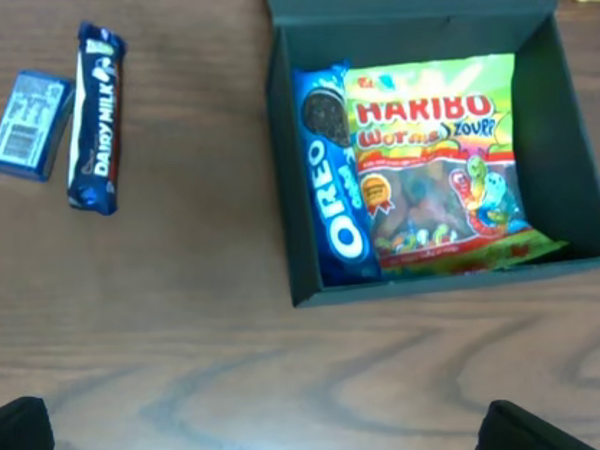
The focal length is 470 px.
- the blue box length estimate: 3.2 in
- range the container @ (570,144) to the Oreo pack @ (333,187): 6.5 in
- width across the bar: 1.3 in
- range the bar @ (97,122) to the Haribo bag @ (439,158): 10.1 in
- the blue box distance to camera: 13.3 in
